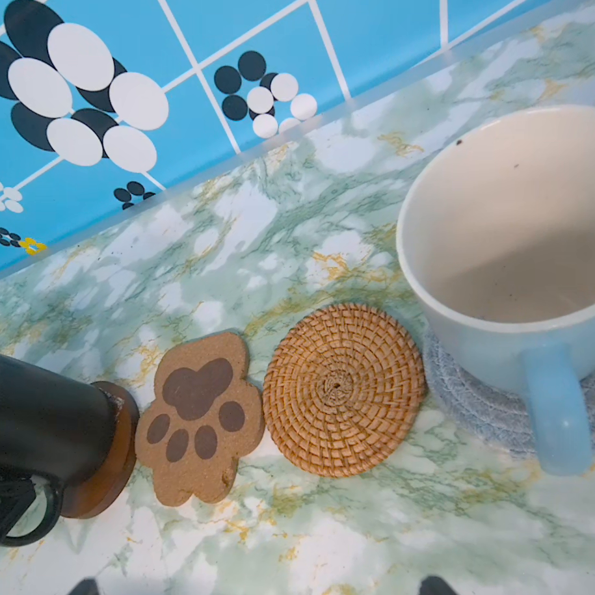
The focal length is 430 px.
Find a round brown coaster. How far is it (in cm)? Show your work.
Location: (346, 385)
Opposite edges: (307, 470), (377, 309)
Size in pixels = sqrt((377 - 307)**2 + (470 - 309)**2) = 176 px
Real size ~ 10.5 cm
Depth = focal length * real size / size in pixels = 430 * 10.5 / 176 = 25.7 cm
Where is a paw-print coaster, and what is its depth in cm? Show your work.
Location: (199, 426)
Opposite edges: (191, 341), (205, 502)
Size in pixels = sqrt((205 - 191)**2 + (502 - 341)**2) = 162 px
Real size ~ 11.9 cm
Depth = focal length * real size / size in pixels = 430 * 11.9 / 162 = 31.6 cm
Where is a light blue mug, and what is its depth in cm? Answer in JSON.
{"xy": [542, 214], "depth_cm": 18.9}
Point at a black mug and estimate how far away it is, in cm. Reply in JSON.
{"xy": [25, 421], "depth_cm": 29.7}
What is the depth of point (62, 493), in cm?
35.0
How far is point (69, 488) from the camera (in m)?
0.361
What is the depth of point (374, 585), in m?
0.232
